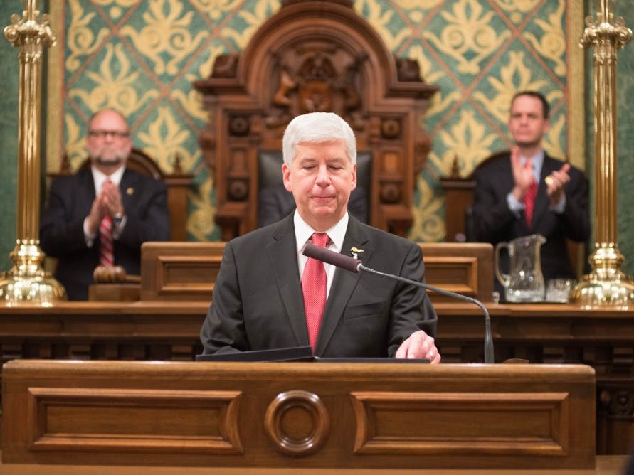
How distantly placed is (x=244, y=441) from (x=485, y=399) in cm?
44

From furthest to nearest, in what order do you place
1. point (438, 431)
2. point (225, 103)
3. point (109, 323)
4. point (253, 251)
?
1. point (225, 103)
2. point (109, 323)
3. point (253, 251)
4. point (438, 431)

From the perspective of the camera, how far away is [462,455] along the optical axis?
362cm

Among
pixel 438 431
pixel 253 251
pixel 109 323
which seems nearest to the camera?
pixel 438 431

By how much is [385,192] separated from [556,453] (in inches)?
304

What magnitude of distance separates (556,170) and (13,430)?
23.6 feet

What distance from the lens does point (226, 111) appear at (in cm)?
1148

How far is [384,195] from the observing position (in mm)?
11354

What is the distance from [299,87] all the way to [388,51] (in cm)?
55

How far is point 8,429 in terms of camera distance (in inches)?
147

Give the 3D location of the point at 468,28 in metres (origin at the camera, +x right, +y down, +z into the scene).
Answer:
(0.88, -1.22, 11.75)

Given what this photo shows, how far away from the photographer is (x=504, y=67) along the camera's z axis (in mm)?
11726

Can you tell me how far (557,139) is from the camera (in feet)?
38.4

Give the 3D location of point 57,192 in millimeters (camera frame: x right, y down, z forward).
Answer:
(-1353, -236, 10547)

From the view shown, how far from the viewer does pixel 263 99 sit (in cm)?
1146

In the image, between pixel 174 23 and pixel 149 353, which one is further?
pixel 174 23

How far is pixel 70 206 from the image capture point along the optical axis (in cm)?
1047

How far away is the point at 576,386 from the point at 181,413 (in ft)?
2.38

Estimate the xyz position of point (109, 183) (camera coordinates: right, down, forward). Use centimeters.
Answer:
(-92, -24, 898)

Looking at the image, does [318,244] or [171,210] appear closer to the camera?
[318,244]

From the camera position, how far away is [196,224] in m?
11.7

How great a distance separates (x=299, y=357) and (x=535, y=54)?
7901 mm

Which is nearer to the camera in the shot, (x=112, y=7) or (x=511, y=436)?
(x=511, y=436)
